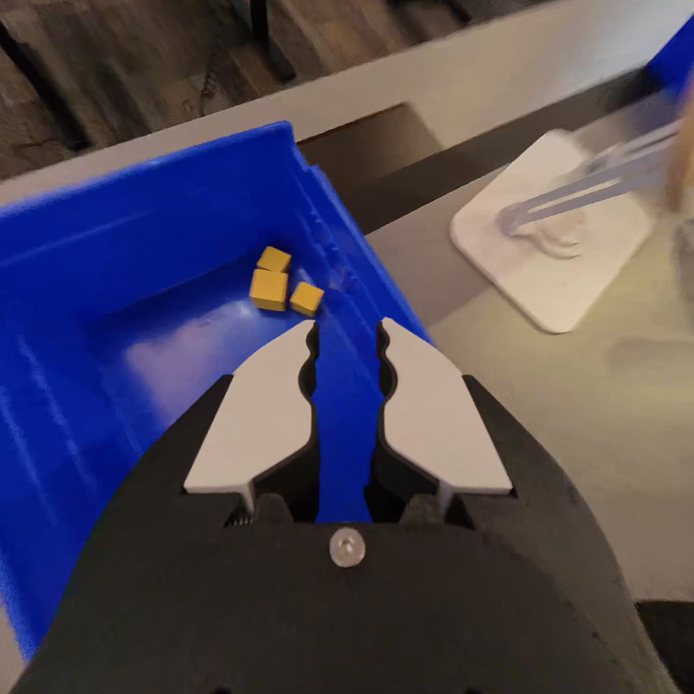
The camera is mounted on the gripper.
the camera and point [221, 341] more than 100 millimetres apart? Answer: yes
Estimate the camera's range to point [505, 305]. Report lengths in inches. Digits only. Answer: 11.6
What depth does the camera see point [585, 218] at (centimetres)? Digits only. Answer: 32.4
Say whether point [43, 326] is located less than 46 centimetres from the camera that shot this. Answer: yes
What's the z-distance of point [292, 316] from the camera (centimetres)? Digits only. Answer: 25.7
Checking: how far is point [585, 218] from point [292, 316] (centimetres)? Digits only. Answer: 34.1
